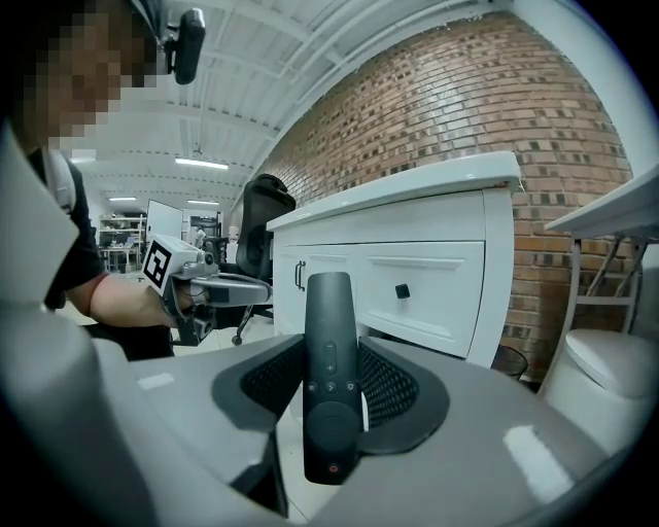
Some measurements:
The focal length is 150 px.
For this image, determine the depth of the remote at (x=330, y=372).
A: 381 mm
B: 184 mm
C: 89 mm
D: 786 mm
C: 89 mm
How much distance separates the camera from pixel (x=388, y=189)?
A: 963 mm
B: 300 mm
C: 537 mm
B: 300 mm
Along the camera's viewing axis, how much farther is pixel (x=318, y=160) than pixel (x=382, y=250)?
A: 439 mm
B: 934 mm
C: 1988 mm
D: 206 mm
B: 934 mm
Given 730 mm, is pixel (x=306, y=163) nearer the camera than that?
A: No
B: Yes
A: No
What is the Euclidean distance between the remote at (x=330, y=372) and pixel (x=459, y=261)?
A: 279 mm
B: 599 mm
C: 130 mm
D: 1285 mm
A: 279 mm
Is pixel (x=293, y=326) or pixel (x=459, y=261) the nearer one?
A: pixel (x=293, y=326)
B: pixel (x=459, y=261)
B: pixel (x=459, y=261)
At what distance from the camera does pixel (x=273, y=165) appear?
A: 1185 mm
B: 2227 mm
C: 4182 mm
B: 2227 mm
In the actual world, pixel (x=382, y=250) is how far from pixel (x=293, y=326)?
A: 174 mm
B: 613 mm
C: 326 mm
B: 613 mm
